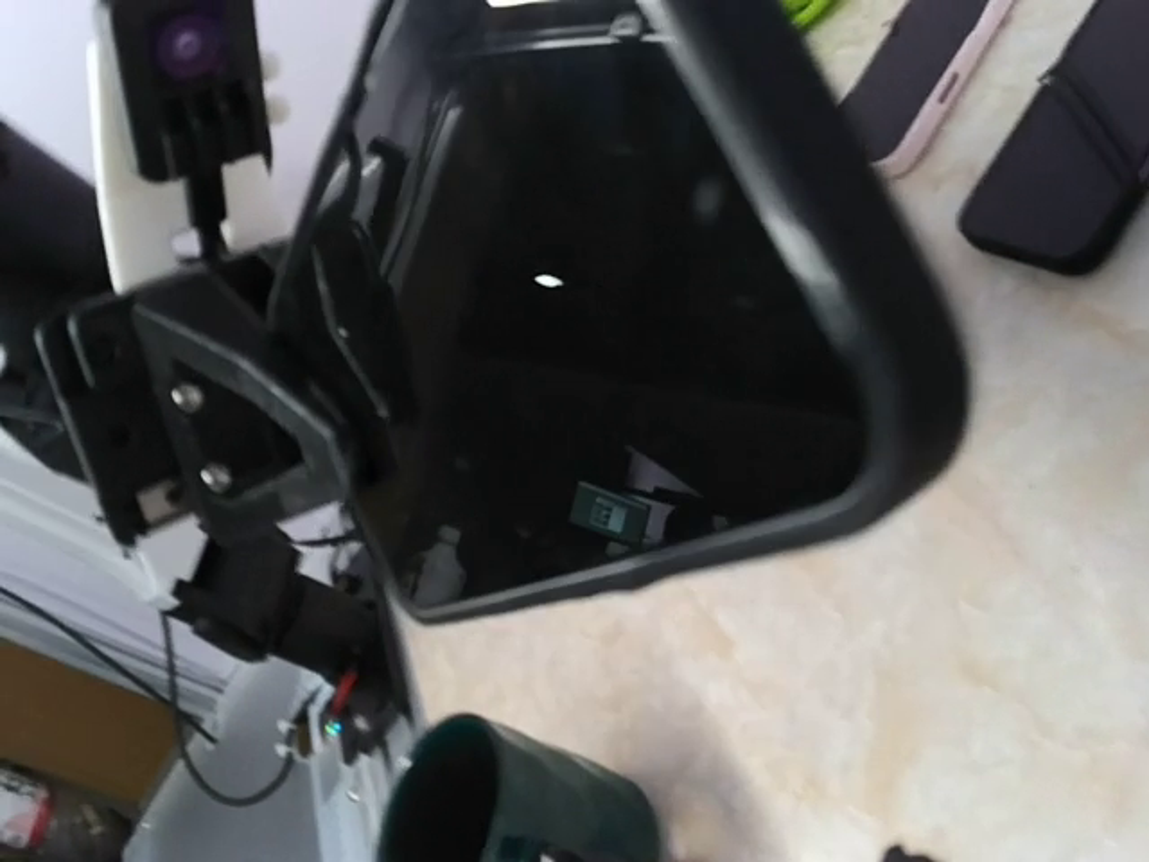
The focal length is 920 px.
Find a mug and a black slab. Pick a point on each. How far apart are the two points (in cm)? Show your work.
Mug: pixel (512, 800), depth ≈ 30.5 cm
Black slab: pixel (1070, 144), depth ≈ 33.0 cm
Difference across the image ≈ 32.8 cm
Depth difference = 33.0 - 30.5 = 2.5 cm
Distance = √(difference across the image² + depth difference²) = √(32.8² + 2.5²) = 32.9 cm
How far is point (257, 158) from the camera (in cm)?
22.3
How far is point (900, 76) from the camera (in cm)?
44.3
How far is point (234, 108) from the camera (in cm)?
20.5
